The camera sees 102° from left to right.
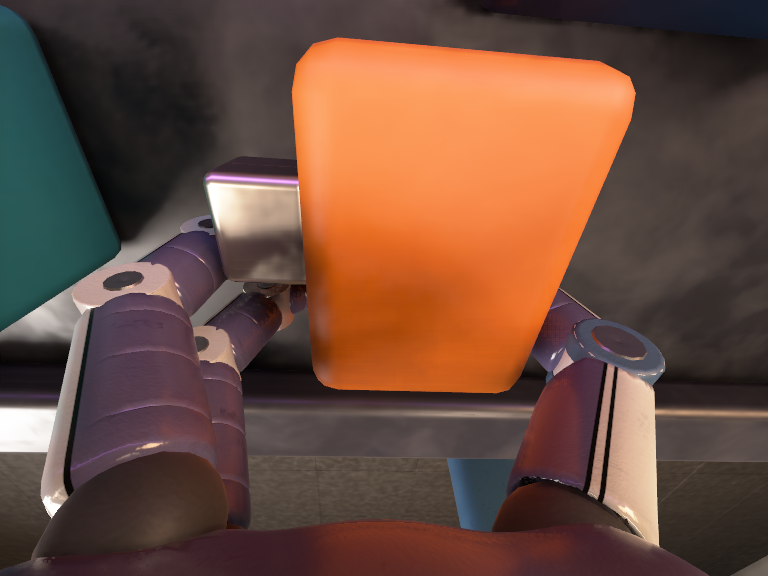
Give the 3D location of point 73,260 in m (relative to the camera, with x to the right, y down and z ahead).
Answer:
(-0.133, -0.012, 0.135)

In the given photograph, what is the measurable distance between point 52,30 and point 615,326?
8.65 inches

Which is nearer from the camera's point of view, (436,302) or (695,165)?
(436,302)

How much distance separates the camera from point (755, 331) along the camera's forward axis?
0.694ft

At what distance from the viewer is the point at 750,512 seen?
7.731 feet

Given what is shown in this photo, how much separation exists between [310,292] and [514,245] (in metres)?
0.04

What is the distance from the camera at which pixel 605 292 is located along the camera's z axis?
0.627ft

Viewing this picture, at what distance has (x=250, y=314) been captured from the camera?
99 mm

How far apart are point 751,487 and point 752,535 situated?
0.97 metres

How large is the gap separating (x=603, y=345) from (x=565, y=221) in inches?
1.43

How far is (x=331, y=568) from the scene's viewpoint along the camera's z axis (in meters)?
0.03

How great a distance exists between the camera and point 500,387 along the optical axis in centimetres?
8.5

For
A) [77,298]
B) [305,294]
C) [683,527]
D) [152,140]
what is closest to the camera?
[77,298]

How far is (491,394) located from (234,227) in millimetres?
187

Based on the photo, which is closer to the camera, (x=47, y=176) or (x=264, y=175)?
(x=264, y=175)

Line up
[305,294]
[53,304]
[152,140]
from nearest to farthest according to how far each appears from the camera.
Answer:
[305,294]
[152,140]
[53,304]

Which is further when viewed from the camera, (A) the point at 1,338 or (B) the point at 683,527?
(B) the point at 683,527

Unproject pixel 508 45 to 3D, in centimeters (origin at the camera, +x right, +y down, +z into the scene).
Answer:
(5.0, -9.7, 12.5)

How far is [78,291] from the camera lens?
64 millimetres

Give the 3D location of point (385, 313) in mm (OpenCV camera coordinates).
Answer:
(0, 6, 70)

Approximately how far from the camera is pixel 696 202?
0.533 ft

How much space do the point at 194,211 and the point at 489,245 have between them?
0.15 meters

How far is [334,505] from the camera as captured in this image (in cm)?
212.1
